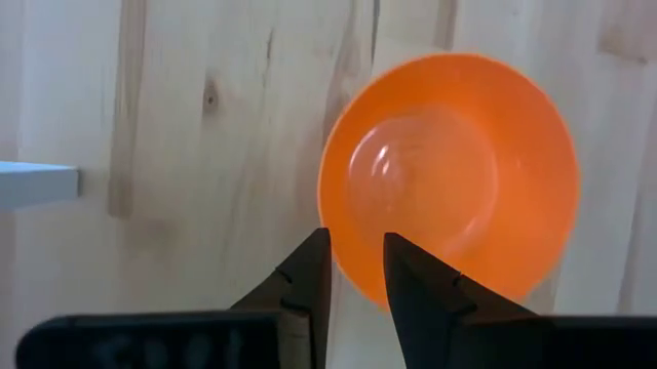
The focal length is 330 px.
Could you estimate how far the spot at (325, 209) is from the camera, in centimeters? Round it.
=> Close to 16 cm.
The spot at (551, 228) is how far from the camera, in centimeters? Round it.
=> Its depth is about 16 cm.
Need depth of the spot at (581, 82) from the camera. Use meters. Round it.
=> It's roughly 0.19 m from the lens.
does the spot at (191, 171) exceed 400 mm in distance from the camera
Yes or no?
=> No.
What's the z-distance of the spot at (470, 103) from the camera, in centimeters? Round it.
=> The camera is 17 cm from the spot at (470, 103).
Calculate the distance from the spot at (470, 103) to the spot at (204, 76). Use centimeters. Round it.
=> It comes to 14 cm.
